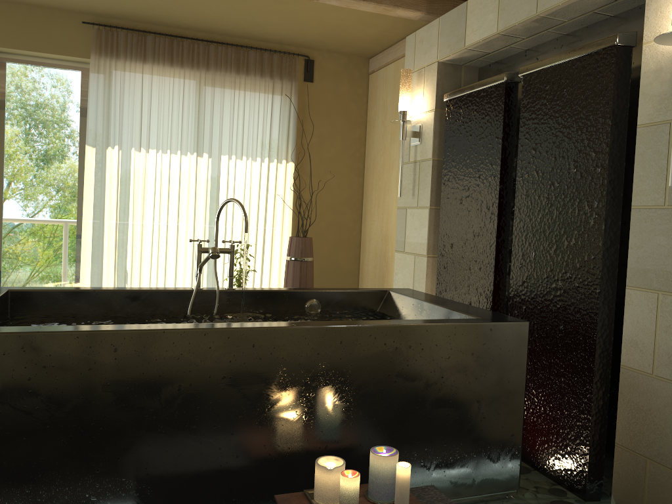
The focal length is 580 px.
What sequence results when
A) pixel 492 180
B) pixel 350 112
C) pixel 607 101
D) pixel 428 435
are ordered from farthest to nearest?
pixel 350 112 > pixel 492 180 > pixel 607 101 > pixel 428 435

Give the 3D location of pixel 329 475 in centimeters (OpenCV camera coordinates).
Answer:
(-2, 72, 181)

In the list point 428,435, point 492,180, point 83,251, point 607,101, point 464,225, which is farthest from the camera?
point 83,251

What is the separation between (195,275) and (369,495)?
1.46 m

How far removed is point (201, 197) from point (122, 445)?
332 centimetres

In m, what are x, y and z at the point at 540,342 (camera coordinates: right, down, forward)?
(0.96, 0.47, 2.73)

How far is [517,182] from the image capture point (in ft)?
9.57

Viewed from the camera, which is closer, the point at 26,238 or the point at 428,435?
the point at 428,435

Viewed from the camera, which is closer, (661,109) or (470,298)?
(661,109)

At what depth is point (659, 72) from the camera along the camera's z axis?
2.15m

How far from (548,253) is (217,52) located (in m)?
3.46

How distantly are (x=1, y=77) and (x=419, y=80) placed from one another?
328cm

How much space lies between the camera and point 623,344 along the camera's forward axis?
7.41ft

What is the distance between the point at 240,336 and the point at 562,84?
72.0 inches

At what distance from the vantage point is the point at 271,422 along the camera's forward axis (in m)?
2.02

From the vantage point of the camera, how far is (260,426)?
2.01 m

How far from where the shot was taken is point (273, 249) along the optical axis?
17.1ft

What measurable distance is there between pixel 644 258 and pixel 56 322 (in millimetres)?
2366

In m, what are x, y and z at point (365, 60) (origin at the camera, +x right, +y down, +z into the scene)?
(0.28, -1.72, 5.48)

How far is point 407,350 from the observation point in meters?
2.19

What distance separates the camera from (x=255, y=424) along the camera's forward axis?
2.00m

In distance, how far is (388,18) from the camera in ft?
14.4

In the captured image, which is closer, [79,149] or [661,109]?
[661,109]
